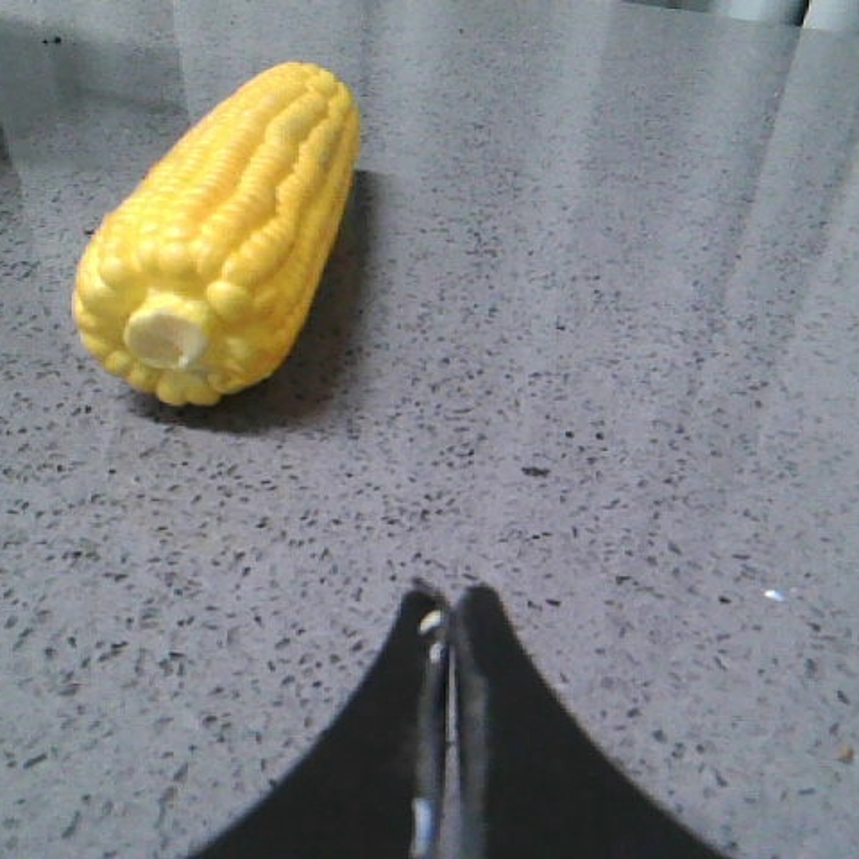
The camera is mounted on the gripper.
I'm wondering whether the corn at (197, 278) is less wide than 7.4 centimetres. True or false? true
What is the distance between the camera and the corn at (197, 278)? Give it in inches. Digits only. 7
